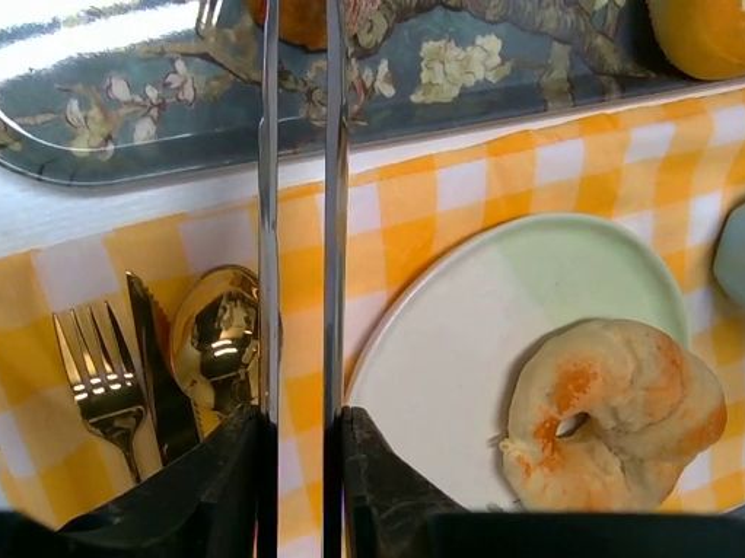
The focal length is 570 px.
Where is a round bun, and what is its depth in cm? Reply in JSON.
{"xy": [649, 401], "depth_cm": 25.2}
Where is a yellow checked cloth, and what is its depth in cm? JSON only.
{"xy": [665, 168], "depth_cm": 27.3}
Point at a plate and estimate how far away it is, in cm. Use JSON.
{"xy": [436, 375], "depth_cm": 25.9}
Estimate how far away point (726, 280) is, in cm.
30.8
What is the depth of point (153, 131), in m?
0.194
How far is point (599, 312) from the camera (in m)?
0.283
